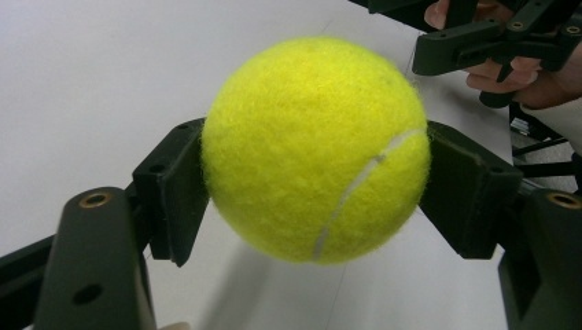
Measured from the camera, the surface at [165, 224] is 0.071 m away.
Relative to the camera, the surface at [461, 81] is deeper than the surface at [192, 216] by 0.229 m.
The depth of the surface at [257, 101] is 0.062 m.
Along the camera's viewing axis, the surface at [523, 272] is 0.063 m out.
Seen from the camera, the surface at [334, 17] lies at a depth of 0.331 m.
